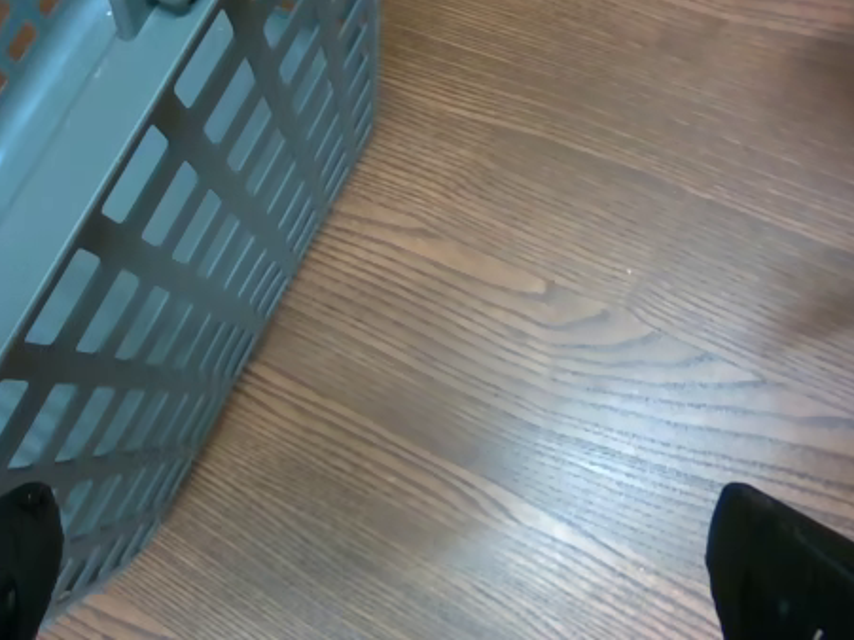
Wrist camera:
The alignment correction needed for the grey plastic basket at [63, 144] in the gripper's frame is 0.07m left and 0.04m up.
Looking down the gripper's axis, the fingertips are behind the grey plastic basket by 0.06m.
